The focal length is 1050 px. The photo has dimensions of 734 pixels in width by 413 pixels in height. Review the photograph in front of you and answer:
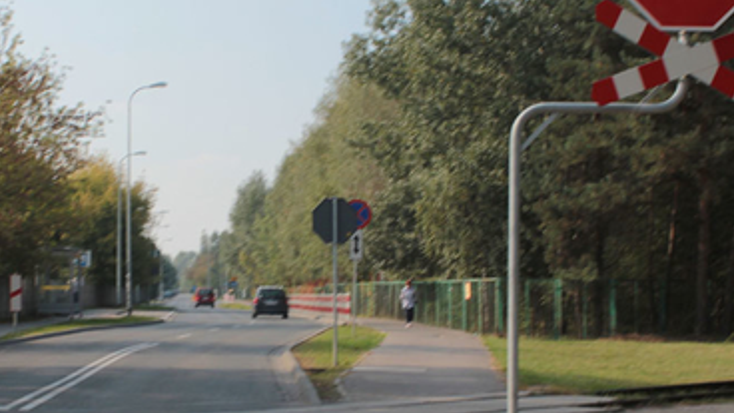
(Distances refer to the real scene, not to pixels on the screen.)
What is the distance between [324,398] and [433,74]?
2254 centimetres

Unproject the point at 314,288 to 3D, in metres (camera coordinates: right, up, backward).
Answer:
(-3.44, -5.32, -68.24)

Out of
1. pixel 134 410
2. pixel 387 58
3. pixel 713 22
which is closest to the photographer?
pixel 713 22

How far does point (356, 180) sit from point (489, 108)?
20271 millimetres

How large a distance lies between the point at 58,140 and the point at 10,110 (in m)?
2.51

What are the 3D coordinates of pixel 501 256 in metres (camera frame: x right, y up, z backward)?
(4.44, -1.67, -35.51)

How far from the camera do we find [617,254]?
116 ft

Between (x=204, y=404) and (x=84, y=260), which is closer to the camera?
(x=204, y=404)

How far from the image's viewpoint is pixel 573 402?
568 inches

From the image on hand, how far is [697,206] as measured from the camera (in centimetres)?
3329

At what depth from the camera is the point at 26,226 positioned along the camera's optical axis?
120 ft

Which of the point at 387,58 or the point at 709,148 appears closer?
the point at 709,148

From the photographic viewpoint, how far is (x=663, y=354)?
76.7 feet

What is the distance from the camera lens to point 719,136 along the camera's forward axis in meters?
28.0

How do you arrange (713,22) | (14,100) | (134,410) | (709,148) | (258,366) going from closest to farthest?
(713,22)
(134,410)
(258,366)
(709,148)
(14,100)

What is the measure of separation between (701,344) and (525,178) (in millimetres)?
8668

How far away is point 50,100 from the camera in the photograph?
35.0m

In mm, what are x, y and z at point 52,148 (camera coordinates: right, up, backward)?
(-10724, 1991, -35316)

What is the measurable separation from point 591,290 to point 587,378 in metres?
14.3

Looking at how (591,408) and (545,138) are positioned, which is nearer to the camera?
(591,408)

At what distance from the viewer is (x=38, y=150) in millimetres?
34625

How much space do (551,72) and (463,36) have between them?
4313 millimetres

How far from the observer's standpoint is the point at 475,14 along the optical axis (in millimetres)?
34606
